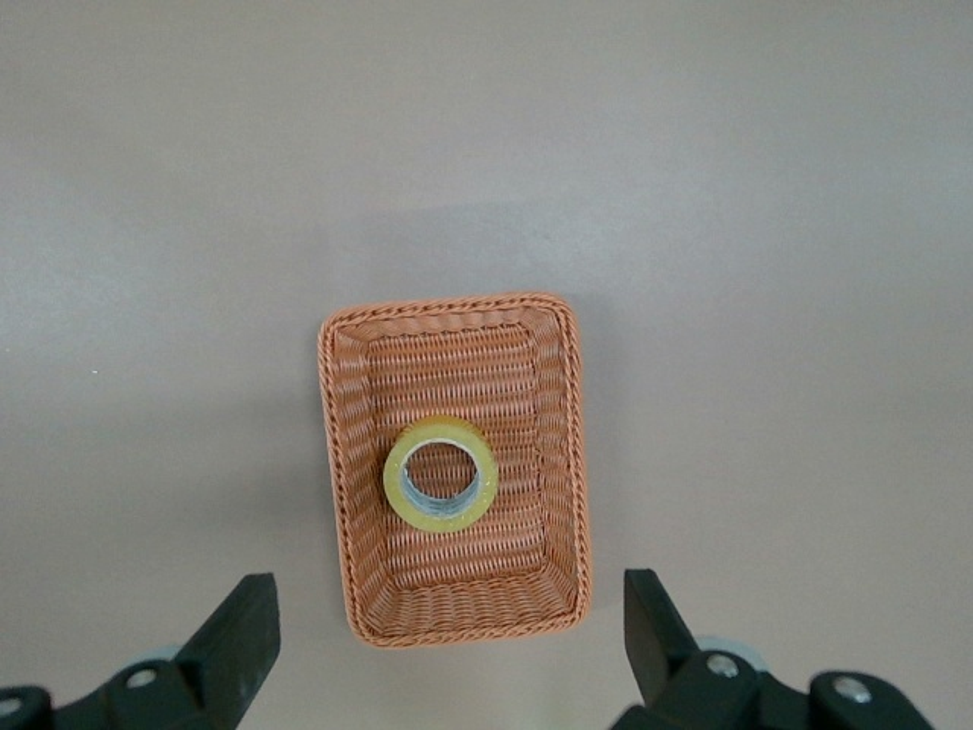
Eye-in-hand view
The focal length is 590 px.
If you resized a life-size image of the basket at (491, 361) to match the actual dimensions of the tape, would you be shrinking it? Answer: yes
If the camera can't move and both are equally far away, which of the basket at (491, 361) or the tape would need a more wide-angle setting to fill the picture? Answer: the basket
